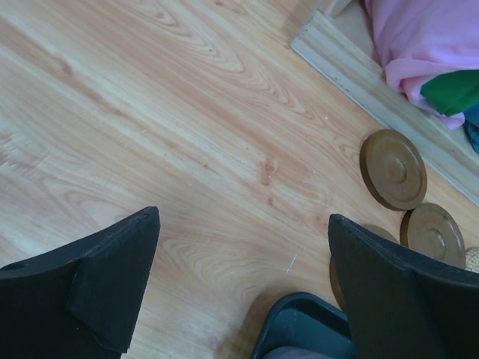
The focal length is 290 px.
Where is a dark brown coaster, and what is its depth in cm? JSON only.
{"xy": [393, 168], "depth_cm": 38.0}
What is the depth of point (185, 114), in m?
0.289
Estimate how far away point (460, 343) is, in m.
0.061
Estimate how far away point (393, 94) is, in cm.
35.5
